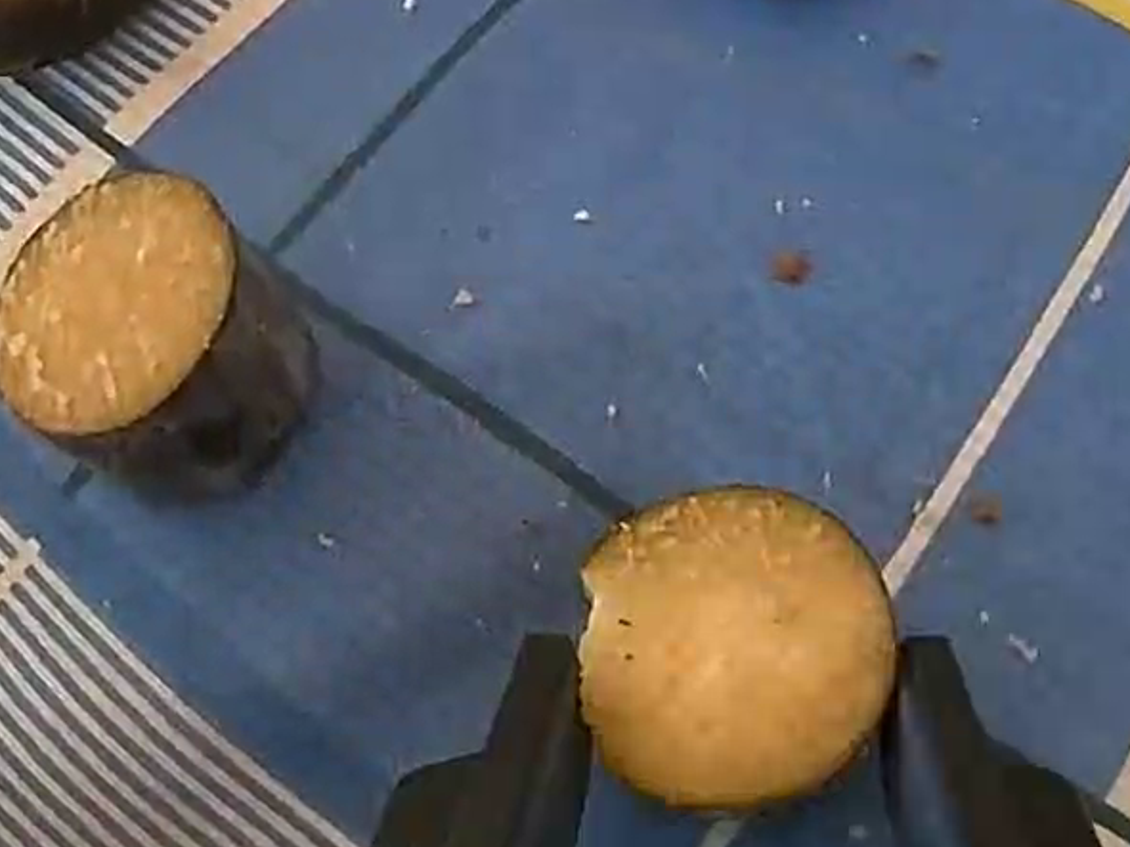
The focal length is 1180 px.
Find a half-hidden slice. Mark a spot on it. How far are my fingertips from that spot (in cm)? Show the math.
Where the fingertips would meet: pixel (743, 680), depth ≈ 12.9 cm
Half-hidden slice: pixel (733, 649), depth ≈ 10.9 cm
Forward = object depth - fingertip depth = 10.9 - 12.9 = -2.0 cm
Right of the fingertips ≈ -0.1 cm
Down from the fingertips ≈ -0.9 cm
Straight-line distance = √(forward² + right² + down²) = √((-2.0)² + (-0.1)² + (-0.9)²) = 2.2 cm
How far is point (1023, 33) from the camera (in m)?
0.171
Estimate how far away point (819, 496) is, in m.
0.142
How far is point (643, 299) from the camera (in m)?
0.153
